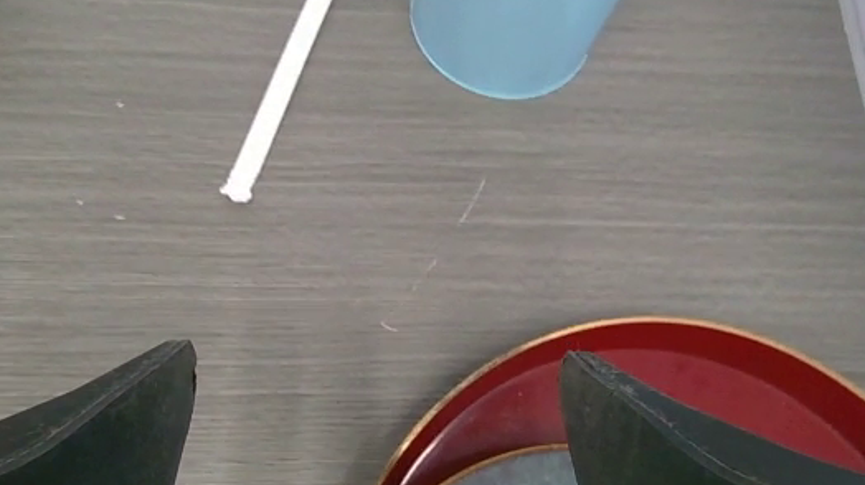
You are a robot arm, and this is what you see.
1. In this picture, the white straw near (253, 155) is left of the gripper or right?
left
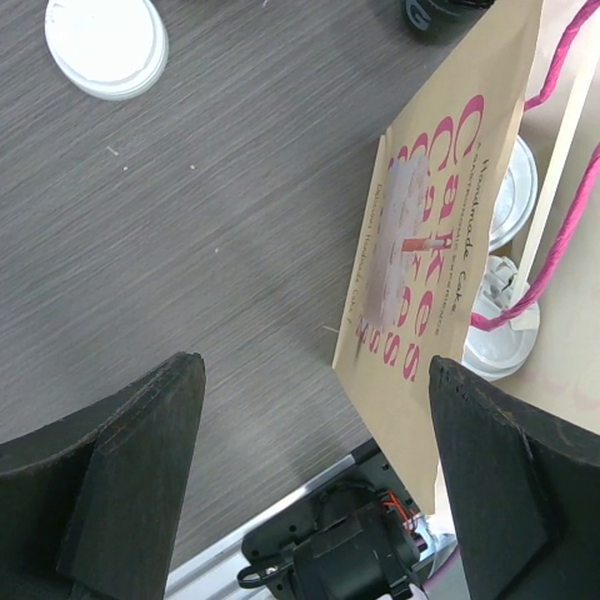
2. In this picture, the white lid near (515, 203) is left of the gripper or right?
right
